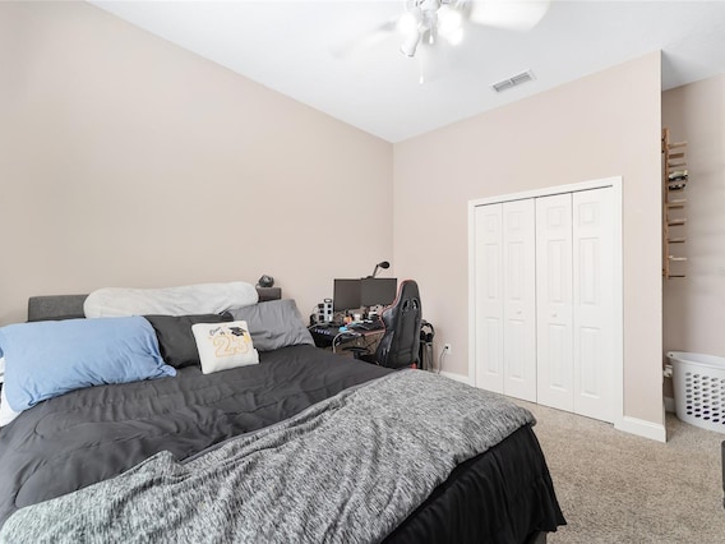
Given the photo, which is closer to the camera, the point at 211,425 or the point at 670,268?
the point at 211,425

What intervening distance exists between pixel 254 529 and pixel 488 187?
3.52m

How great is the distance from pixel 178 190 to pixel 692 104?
174 inches

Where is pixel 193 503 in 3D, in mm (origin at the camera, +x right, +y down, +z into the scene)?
(-369, 505, 713)

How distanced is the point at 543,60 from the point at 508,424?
9.30 ft

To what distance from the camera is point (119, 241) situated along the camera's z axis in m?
2.23

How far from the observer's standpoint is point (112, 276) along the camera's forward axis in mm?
2196

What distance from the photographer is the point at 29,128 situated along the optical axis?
74.9 inches

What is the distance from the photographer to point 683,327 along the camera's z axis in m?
2.99

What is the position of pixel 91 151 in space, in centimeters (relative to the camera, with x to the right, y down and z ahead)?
(-177, -79, 212)

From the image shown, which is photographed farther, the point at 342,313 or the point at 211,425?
the point at 342,313

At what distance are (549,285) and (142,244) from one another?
3410mm

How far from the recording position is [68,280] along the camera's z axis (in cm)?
202

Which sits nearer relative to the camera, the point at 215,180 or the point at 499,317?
the point at 215,180

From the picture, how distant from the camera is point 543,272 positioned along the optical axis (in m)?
3.14

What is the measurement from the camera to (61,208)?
6.56 ft

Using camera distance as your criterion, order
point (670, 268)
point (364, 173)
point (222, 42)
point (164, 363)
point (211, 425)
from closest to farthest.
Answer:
1. point (211, 425)
2. point (164, 363)
3. point (222, 42)
4. point (670, 268)
5. point (364, 173)

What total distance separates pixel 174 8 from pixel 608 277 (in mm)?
3788

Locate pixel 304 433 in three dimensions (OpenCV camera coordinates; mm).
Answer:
(-186, 515, 1050)

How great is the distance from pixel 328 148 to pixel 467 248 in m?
1.87

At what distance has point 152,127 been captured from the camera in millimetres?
2386

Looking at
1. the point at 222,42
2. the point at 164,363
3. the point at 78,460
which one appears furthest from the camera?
the point at 222,42

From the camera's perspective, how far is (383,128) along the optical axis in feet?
13.0
